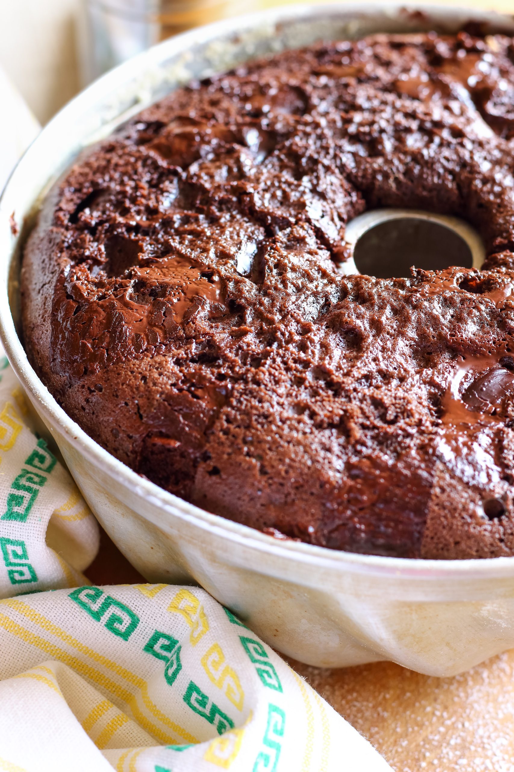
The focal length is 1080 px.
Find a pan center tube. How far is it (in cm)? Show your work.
Position in the image: (408, 243)
Endpoints: (347, 243), (482, 243)
Span in the image = 482 − 347 = 135 px
Actual span ≈ 4.2 cm
Depth = focal length × actual span / span in the image = 1080 × 4.2 / 135 = 33.6 cm
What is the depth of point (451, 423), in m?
0.273
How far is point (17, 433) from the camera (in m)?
0.314
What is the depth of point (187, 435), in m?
0.275
